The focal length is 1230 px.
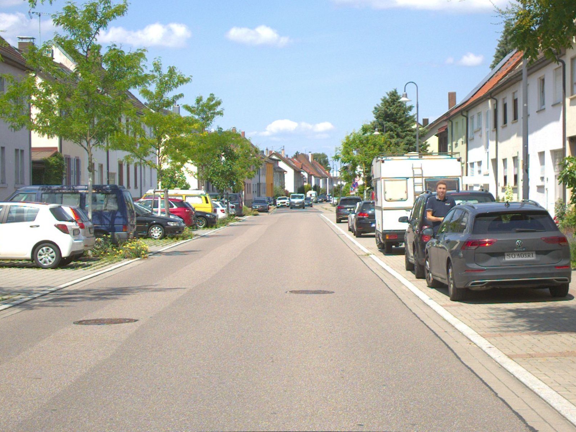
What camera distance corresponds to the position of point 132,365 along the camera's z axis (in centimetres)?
1161

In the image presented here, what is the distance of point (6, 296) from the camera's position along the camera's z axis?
20.4 meters

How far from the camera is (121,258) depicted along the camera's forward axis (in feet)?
109

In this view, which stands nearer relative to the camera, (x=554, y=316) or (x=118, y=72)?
(x=554, y=316)

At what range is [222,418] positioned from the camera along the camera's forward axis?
8683 millimetres

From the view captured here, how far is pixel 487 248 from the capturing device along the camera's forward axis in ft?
57.0

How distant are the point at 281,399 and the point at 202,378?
4.17 feet

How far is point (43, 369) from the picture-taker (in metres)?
11.2

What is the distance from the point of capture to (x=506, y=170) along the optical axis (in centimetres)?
6378

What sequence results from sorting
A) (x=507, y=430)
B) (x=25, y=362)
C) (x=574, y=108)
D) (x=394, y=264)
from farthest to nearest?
(x=574, y=108) > (x=394, y=264) > (x=25, y=362) > (x=507, y=430)

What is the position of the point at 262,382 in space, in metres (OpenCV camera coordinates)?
(-0.22, 1.40, 10.49)

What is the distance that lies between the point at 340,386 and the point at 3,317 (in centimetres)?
778

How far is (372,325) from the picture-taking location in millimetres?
15726

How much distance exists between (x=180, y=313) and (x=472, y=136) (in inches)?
2454

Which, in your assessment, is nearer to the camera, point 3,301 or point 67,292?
point 3,301

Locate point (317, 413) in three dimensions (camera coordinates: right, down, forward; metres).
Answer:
(0.21, 1.42, 8.95)

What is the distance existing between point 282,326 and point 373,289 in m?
6.88

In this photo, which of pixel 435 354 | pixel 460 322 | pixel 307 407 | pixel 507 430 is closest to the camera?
pixel 507 430

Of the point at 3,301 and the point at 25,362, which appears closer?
the point at 25,362

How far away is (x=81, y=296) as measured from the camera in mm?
20667

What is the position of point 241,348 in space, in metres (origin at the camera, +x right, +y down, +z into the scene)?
(-0.49, 1.39, 13.01)

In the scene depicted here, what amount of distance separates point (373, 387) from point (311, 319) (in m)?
6.12

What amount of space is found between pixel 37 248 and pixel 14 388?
18.1 m
